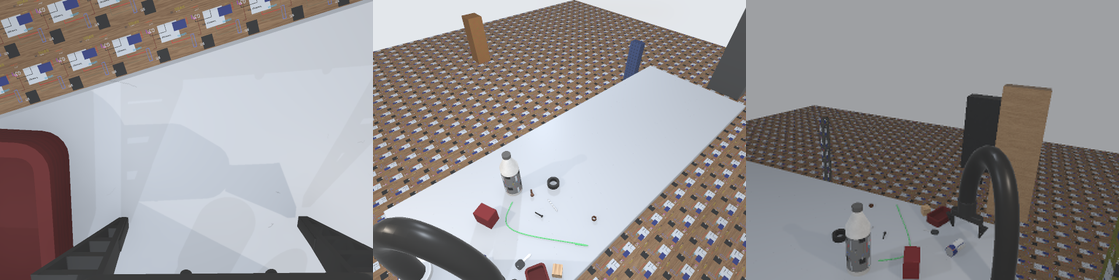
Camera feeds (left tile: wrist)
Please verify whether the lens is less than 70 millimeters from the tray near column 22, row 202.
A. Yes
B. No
B
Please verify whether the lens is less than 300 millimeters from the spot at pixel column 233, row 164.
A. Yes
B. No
A
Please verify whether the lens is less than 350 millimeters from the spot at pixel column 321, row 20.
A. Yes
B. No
A
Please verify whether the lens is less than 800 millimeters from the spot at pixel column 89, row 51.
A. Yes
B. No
B
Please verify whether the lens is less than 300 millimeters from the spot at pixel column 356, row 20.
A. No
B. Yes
B
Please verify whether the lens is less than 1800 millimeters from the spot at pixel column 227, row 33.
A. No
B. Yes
B
